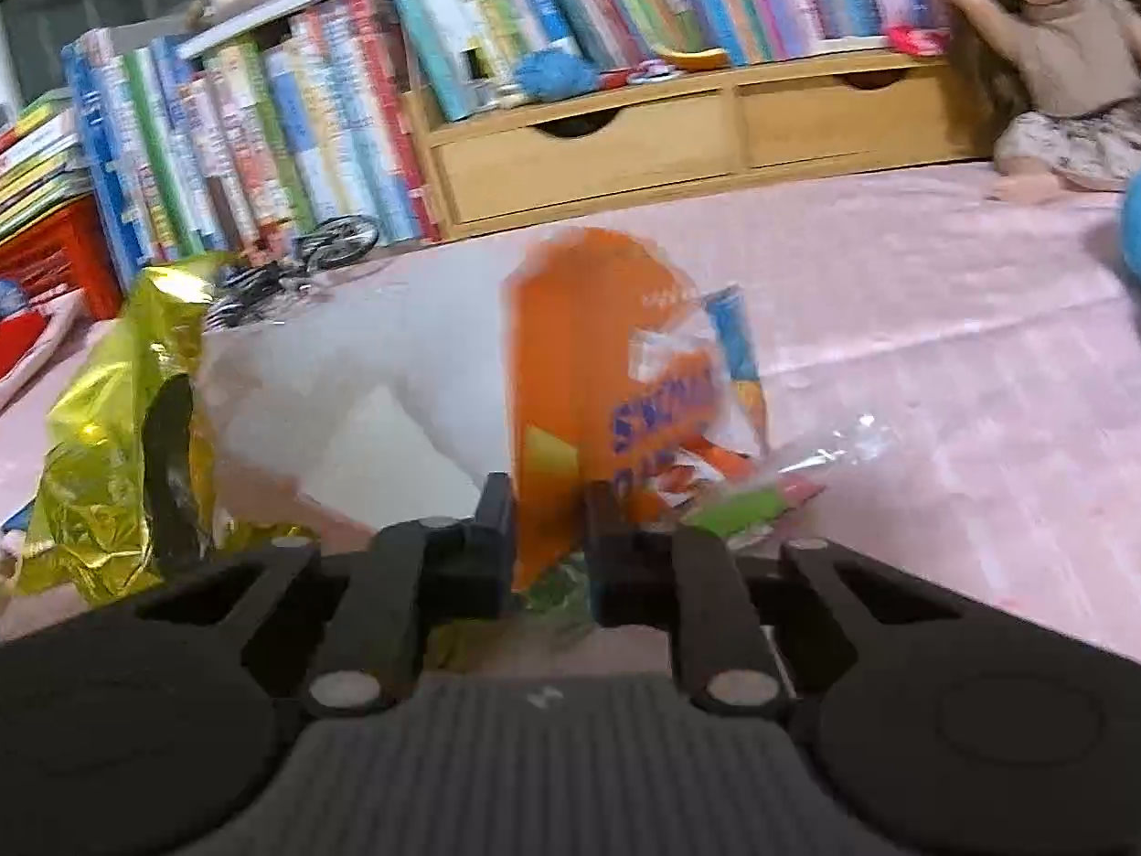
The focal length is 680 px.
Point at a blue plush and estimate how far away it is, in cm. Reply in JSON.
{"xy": [552, 74], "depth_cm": 51.6}
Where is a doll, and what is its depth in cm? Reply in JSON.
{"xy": [1065, 21], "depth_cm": 31.9}
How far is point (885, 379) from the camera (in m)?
0.239
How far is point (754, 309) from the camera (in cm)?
31.4
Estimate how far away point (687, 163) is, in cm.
51.4
